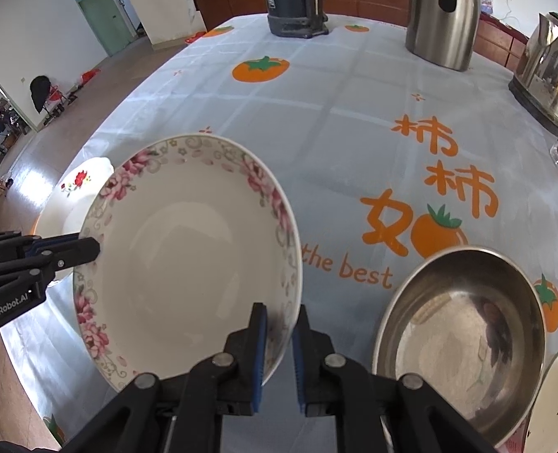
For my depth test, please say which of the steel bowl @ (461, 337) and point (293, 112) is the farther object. My answer is point (293, 112).
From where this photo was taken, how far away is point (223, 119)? It's roughly 288mm from the lens.
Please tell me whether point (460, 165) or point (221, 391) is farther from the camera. My answer is point (460, 165).
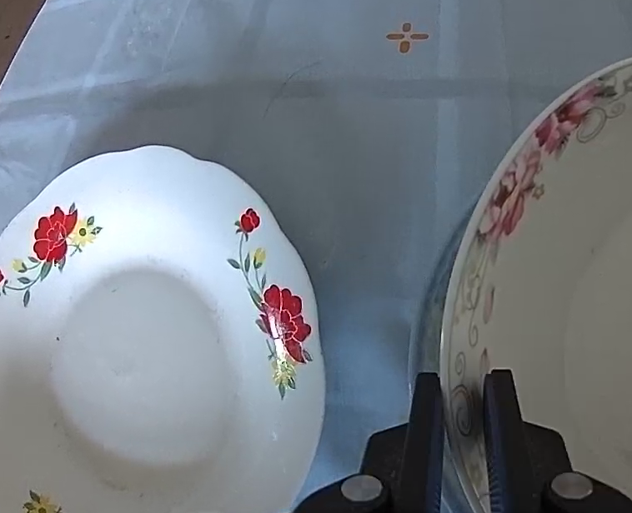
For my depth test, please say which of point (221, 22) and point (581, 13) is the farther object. My answer is point (221, 22).
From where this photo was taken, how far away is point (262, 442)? It's roughly 172mm from the lens.
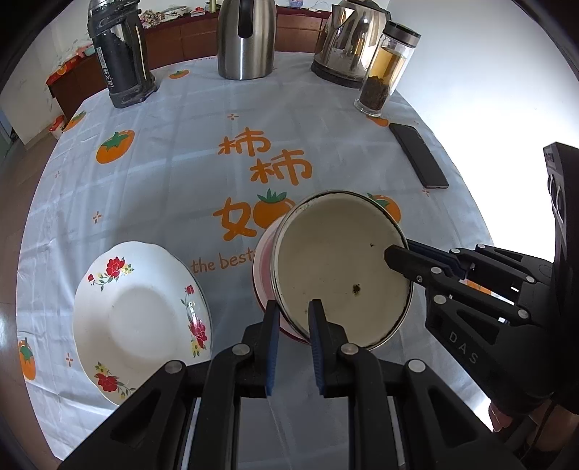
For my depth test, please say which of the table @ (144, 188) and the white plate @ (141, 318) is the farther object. My answer is the table.
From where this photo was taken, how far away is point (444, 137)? It's roughly 1306mm from the lens.
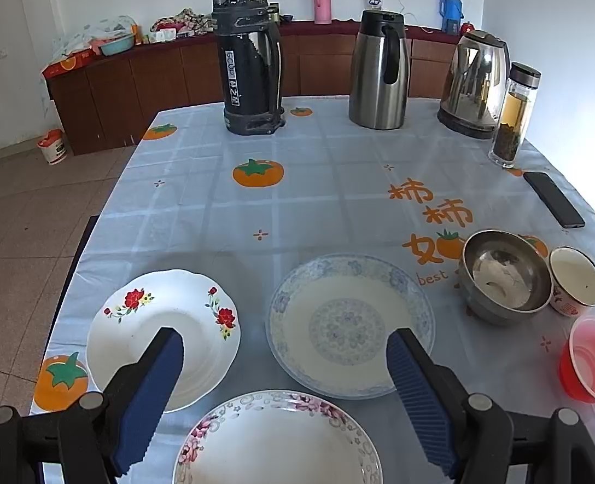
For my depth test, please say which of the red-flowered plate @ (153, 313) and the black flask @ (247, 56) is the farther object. My answer is the black flask.
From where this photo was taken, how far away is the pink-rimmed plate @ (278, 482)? It's roughly 242mm from the lens.
